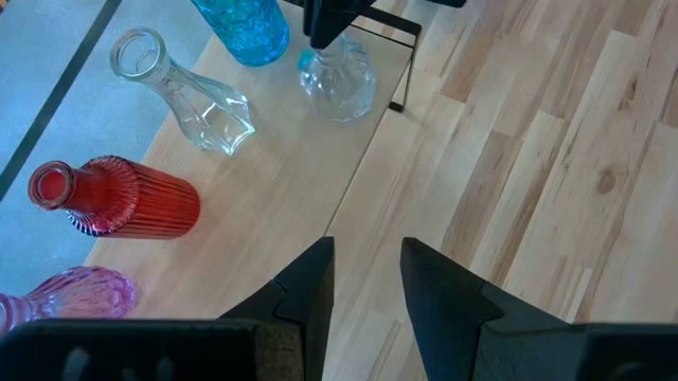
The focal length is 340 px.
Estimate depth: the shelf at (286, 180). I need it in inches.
12.5 in.
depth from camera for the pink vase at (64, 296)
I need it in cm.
I'd estimate 24.6 cm.
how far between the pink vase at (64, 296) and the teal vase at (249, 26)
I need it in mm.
Estimated: 252 mm.
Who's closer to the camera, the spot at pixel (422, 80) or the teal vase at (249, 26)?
The nearer one is the teal vase at (249, 26).
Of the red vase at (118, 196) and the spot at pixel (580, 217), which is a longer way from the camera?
It would be the spot at pixel (580, 217).
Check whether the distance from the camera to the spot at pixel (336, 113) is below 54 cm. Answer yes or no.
yes
